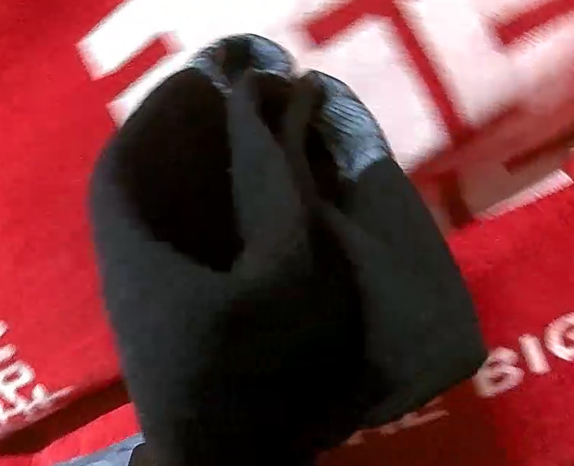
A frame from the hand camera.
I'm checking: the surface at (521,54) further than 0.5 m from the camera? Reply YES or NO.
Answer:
NO
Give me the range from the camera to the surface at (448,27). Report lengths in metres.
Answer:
0.238 m
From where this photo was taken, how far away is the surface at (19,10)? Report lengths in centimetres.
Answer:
23.8 cm
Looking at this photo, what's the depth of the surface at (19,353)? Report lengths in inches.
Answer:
12.8 in
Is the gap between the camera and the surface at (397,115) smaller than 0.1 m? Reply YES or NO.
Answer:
NO
